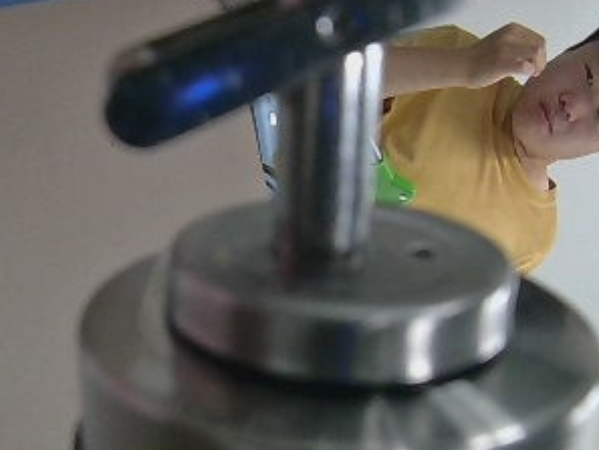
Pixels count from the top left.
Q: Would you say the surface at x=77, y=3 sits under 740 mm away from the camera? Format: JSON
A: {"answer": true}
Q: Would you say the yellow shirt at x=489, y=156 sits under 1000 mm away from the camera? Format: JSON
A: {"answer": false}
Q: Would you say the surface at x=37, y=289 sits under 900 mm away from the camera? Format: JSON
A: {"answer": true}
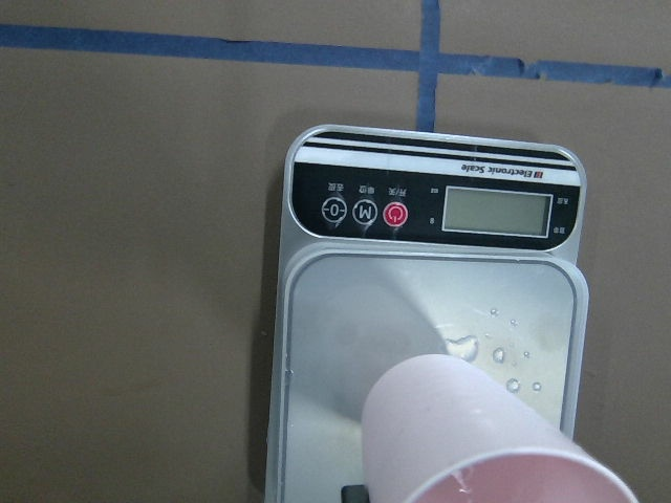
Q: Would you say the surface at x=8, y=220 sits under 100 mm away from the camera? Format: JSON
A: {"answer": false}
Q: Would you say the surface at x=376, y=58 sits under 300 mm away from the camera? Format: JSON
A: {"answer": true}
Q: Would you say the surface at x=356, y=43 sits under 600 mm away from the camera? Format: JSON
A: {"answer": true}
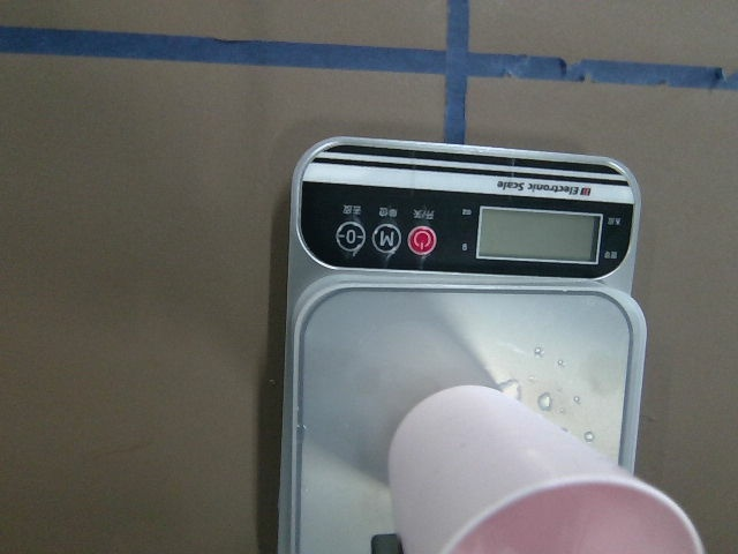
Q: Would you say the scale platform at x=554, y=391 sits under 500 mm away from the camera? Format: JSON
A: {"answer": true}
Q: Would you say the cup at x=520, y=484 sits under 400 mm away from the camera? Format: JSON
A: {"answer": true}
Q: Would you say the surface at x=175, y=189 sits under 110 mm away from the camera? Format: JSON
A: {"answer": false}
